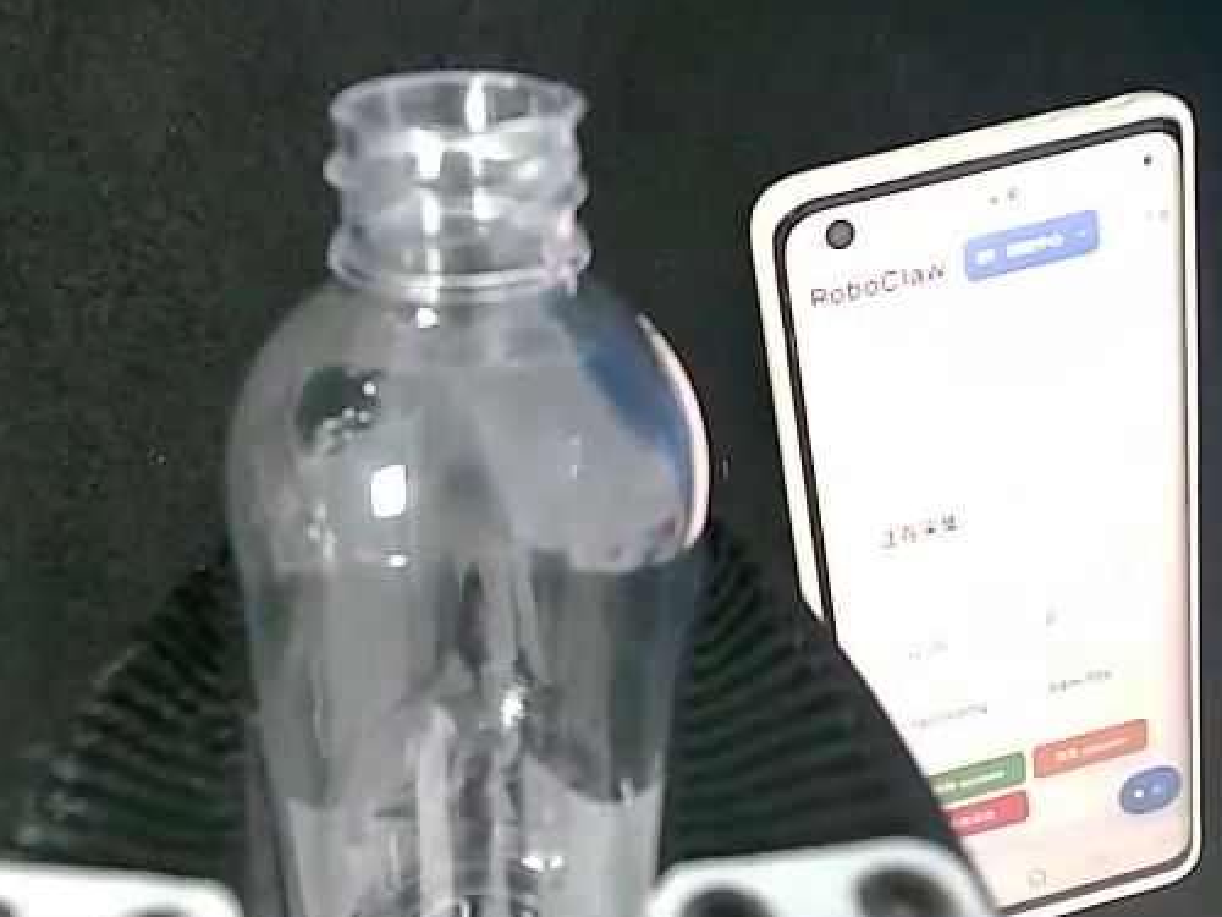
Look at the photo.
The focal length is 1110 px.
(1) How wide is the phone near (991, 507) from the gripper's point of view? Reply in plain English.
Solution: I'd put it at 0.078m.
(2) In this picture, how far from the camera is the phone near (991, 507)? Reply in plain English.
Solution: 0.204m, roughly.
